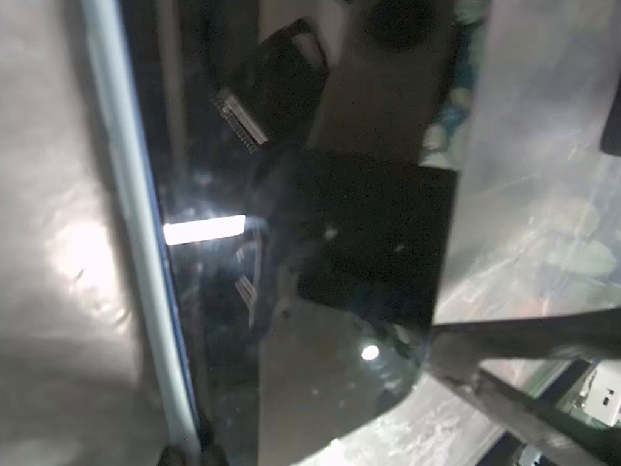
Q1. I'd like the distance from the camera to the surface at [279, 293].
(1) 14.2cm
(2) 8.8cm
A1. (2)

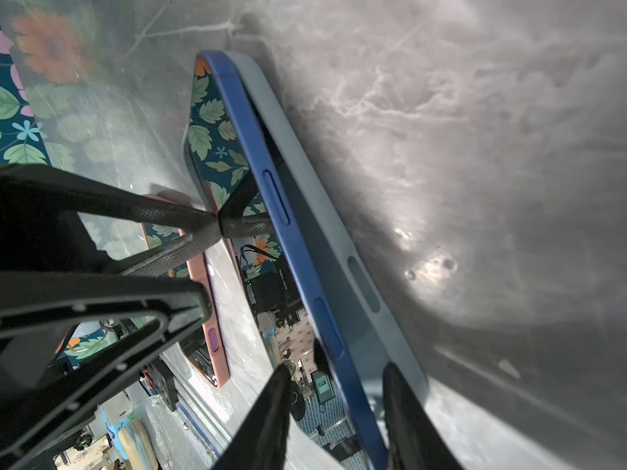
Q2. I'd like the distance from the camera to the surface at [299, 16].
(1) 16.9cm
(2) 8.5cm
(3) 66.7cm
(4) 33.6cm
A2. (2)

